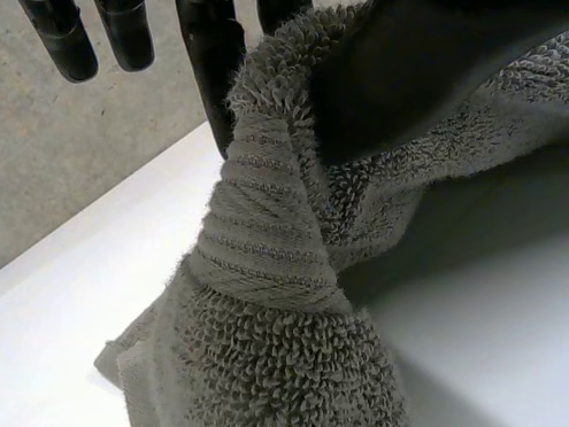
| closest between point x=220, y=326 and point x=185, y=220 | Point x=220, y=326 |
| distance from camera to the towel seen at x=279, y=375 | 3 inches |
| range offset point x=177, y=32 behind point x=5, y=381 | 13 inches |
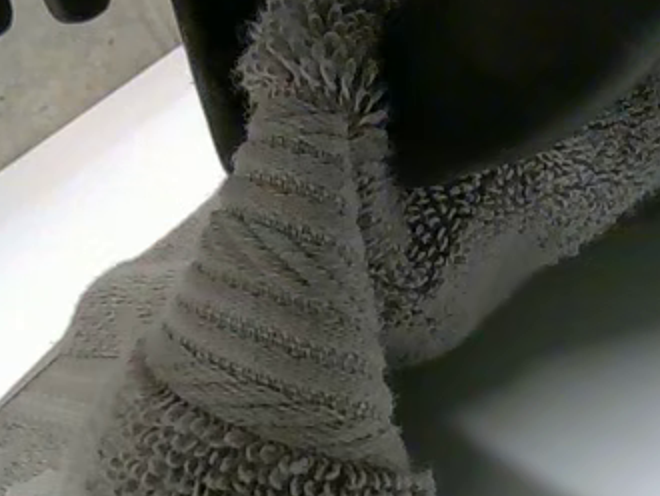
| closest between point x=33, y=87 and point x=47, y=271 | Point x=47, y=271 |
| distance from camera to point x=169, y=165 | 20 inches |
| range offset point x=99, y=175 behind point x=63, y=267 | 4 inches |
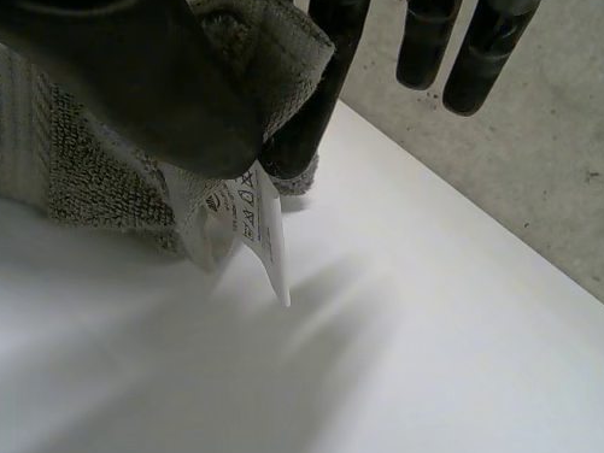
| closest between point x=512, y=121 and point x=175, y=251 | Point x=175, y=251 |
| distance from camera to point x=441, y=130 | 24 inches |
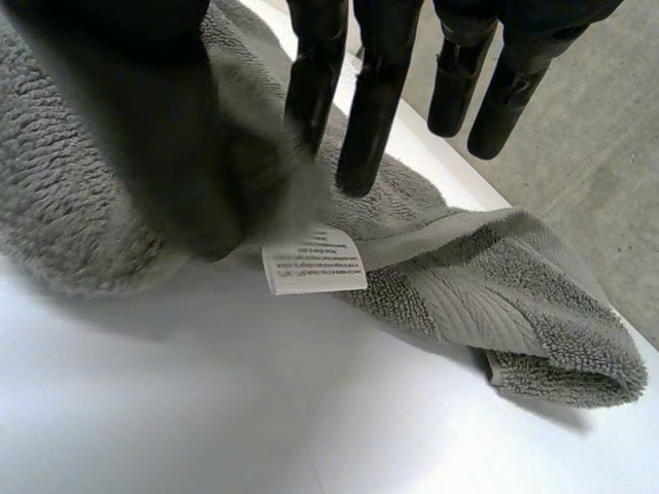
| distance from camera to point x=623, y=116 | 21 inches |
